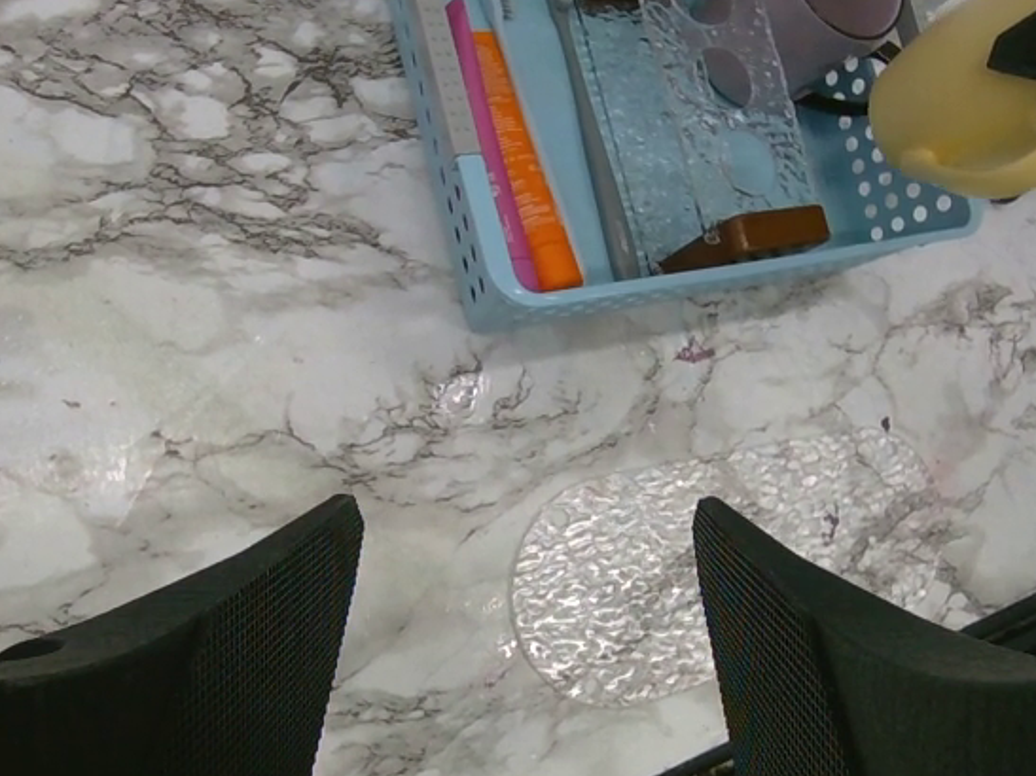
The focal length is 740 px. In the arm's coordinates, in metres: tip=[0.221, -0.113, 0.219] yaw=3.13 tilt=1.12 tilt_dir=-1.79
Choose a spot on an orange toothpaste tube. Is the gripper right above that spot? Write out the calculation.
Orange toothpaste tube: at (550, 248)
Spot straight below the gripper: (366, 545)
Error right in the picture ≈ 0.075 m
Error up in the picture ≈ 0.142 m
Picture right, in the arm's axes = (cos(yaw), sin(yaw)) = (cos(3.13), sin(3.13)) = (-1.000, 0.012)
Picture up, in the arm's axes = (-sin(yaw), cos(yaw)) = (-0.012, -1.000)
Move = error right × picture right + error up × picture up = 0.075 × (-1.000, 0.012) + 0.142 × (-0.012, -1.000) = (-0.077, -0.141) m
Goal = tip + move = (0.221, -0.113) + (-0.077, -0.141) = (0.144, -0.254) m
Distance to move = √((-0.077)² + (-0.141)²) = 0.161 m
Lined up (within 0.02 m)? 0.161 ≥ 0.02, so no
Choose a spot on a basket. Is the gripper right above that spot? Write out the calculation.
Basket: at (883, 212)
Spot straight below the gripper: (366, 545)
Error right in the picture ≈ 0.295 m
Error up in the picture ≈ 0.203 m
Picture right, in the arm's axes = (cos(yaw), sin(yaw)) = (cos(3.13), sin(3.13)) = (-1.000, 0.012)
Picture up, in the arm's axes = (-sin(yaw), cos(yaw)) = (-0.012, -1.000)
Move = error right × picture right + error up × picture up = 0.295 × (-1.000, 0.012) + 0.203 × (-0.012, -1.000) = (-0.297, -0.199) m
Goal = tip + move = (0.221, -0.113) + (-0.297, -0.199) = (-0.076, -0.312) m
Distance to move = √((-0.297)² + (-0.199)²) = 0.358 m
Lined up (within 0.02 m)? 0.358 ≥ 0.02, so no
